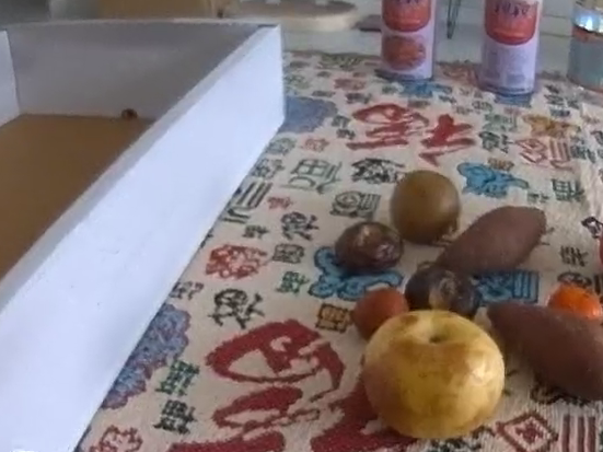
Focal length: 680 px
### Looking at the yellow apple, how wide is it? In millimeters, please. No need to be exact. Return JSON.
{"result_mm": 65}

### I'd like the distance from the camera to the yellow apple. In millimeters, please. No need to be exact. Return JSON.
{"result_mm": 293}

